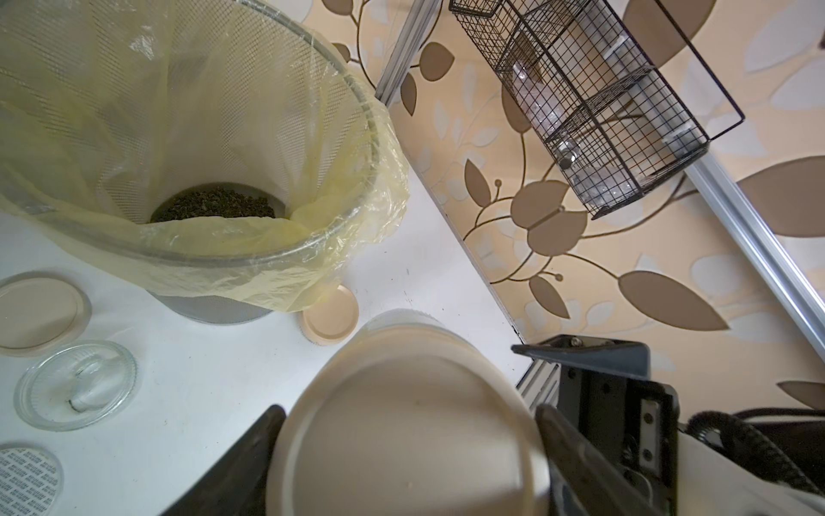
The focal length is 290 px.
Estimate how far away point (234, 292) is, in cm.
20.0
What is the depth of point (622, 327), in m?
0.557
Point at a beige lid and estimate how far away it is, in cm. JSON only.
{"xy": [445, 432], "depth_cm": 7.9}
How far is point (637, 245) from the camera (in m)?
0.490
